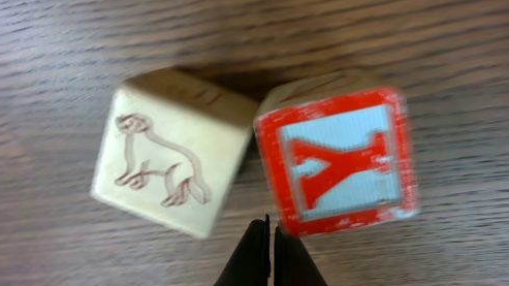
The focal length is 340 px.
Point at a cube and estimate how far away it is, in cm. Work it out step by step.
Location: (177, 137)
Opposite edges: (106, 123), (236, 173)
Size in the image = √((236 − 106)² + (173 − 123)²) = 139 px
Real size ≈ 3.0 cm
Depth = focal length × real size / size in the image = 340 × 3.0 / 139 = 7.3 cm
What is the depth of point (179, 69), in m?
0.099
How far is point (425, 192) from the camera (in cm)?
10.3
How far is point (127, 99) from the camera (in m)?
0.071
